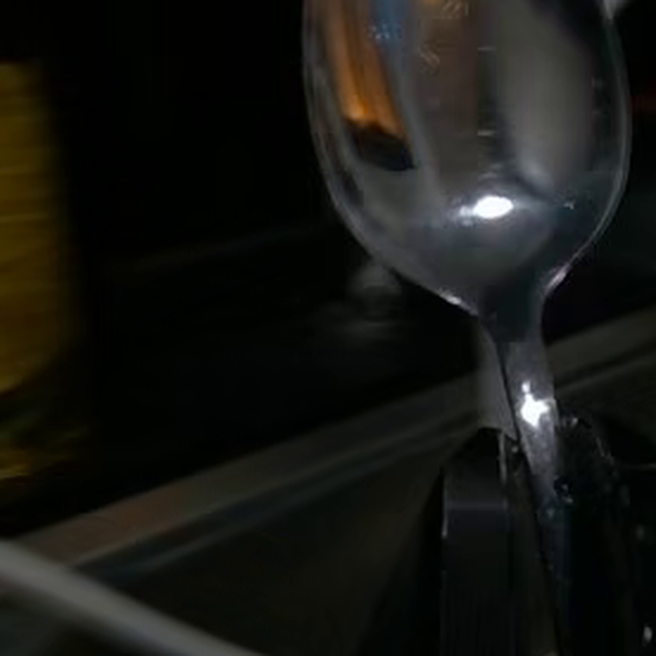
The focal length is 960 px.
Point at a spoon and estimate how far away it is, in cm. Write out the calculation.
Pixel: (464, 74)
Edge pixels: (333, 202), (625, 149)
Size in pixels = √((625 - 333)² + (202 - 149)²) = 297 px
Actual size ≈ 4.2 cm
Distance from the camera = focal length × actual size / size in pixels = 960 × 4.2 / 297 = 13.6 cm
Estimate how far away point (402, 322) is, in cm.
50.0
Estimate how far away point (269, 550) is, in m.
0.411
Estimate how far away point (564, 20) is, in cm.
13.3
